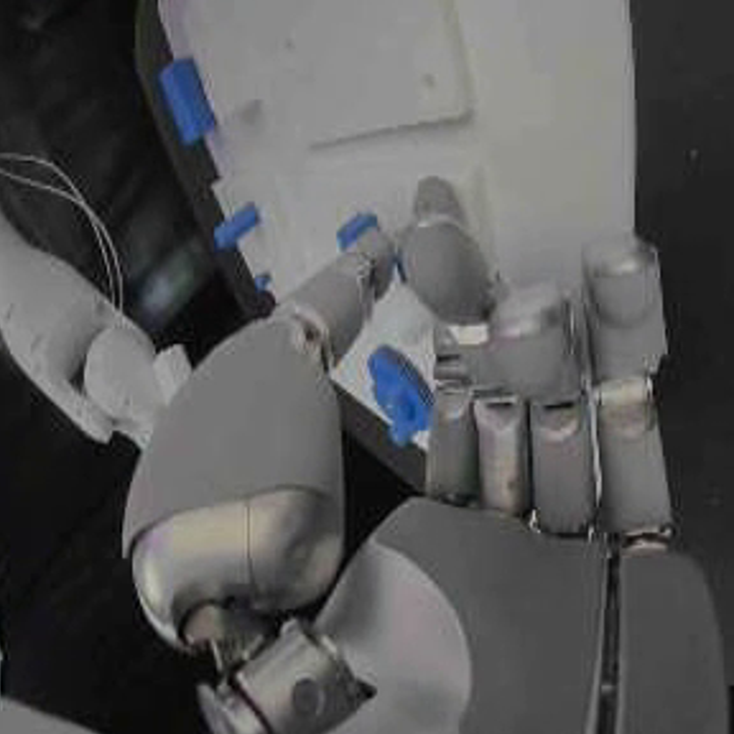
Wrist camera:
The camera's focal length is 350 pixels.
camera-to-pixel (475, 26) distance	78mm
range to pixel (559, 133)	79mm
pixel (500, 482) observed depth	93mm
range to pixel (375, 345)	260mm
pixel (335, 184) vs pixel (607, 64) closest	pixel (607, 64)
